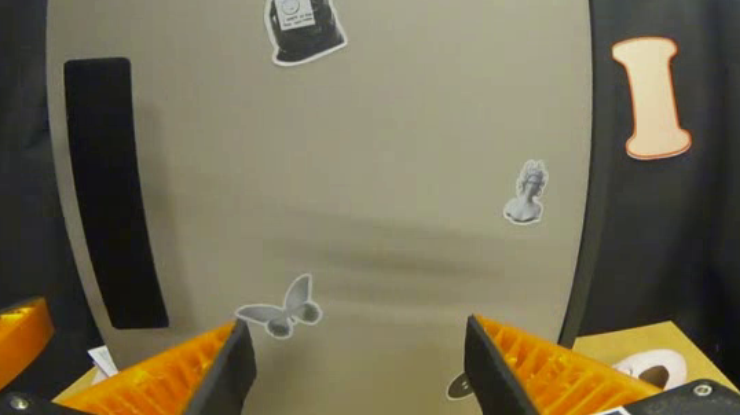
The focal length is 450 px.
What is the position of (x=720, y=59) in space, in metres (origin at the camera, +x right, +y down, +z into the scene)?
(0.833, -0.333, 0.722)

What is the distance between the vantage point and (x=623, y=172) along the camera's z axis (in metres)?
0.81

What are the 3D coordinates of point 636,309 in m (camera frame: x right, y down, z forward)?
(0.595, 0.294, 0.837)

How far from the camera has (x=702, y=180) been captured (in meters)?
0.77

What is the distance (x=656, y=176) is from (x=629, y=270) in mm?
234

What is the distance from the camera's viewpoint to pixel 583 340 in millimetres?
719

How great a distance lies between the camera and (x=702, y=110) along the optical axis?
2.472 ft

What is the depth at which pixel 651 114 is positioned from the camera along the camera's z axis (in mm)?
786

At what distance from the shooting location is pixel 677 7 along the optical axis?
739 mm

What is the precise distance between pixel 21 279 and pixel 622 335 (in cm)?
104.8

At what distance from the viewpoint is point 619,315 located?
842mm

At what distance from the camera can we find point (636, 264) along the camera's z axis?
32.42 inches

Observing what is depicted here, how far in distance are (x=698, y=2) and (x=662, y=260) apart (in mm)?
698

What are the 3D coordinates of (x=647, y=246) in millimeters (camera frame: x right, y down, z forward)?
(599, 127, 815)

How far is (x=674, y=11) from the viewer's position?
744 millimetres

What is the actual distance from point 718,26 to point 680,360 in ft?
2.79
